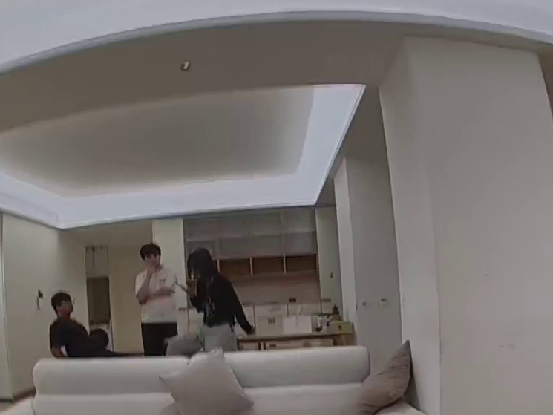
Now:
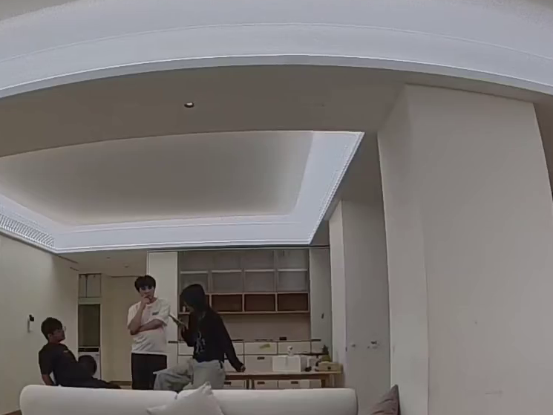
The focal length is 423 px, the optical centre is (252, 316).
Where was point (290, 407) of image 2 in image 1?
[302, 367]
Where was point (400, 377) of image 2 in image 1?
[411, 333]
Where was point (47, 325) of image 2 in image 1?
[56, 300]
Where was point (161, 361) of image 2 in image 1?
[171, 328]
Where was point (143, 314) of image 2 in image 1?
[151, 282]
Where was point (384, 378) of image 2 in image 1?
[395, 335]
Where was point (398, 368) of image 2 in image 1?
[409, 324]
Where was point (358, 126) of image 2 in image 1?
[359, 81]
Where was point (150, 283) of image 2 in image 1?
[155, 251]
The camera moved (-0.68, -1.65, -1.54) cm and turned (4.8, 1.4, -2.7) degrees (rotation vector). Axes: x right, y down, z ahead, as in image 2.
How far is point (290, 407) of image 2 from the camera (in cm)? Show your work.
In image 1: (302, 367)
Lens distortion: small
Without the rotation = (302, 367) rotated by (-4.8, -1.4, 2.7) degrees = (289, 405)
Shift in y = 405 - 407 = -2 px, too small to triangulate
Depth by eye: about 258.6 cm
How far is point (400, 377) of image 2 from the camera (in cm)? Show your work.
In image 1: (411, 333)
Lens distortion: too large to triangulate
Depth by eye: about 221.1 cm
